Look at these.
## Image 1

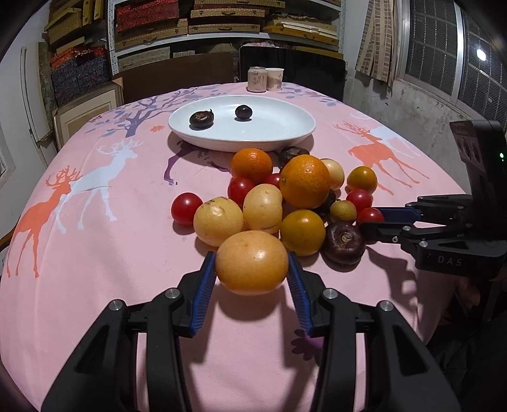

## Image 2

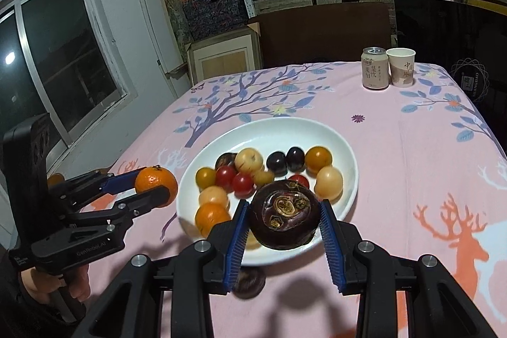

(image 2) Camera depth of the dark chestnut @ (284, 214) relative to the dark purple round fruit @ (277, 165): closer.
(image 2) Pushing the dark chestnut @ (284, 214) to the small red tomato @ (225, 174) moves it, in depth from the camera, farther
